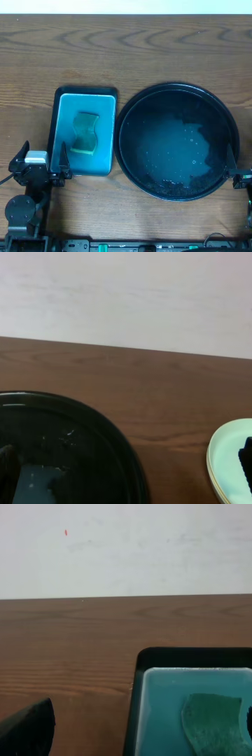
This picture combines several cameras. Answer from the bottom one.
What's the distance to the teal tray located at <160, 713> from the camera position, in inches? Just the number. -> 11.0
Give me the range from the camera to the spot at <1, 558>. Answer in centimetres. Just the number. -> 60.3
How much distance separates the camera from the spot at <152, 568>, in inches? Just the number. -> 22.1
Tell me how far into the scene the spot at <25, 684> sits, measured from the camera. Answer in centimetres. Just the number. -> 35.6
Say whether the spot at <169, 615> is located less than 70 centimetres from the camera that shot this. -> yes
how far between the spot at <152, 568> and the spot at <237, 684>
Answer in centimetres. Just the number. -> 35.8
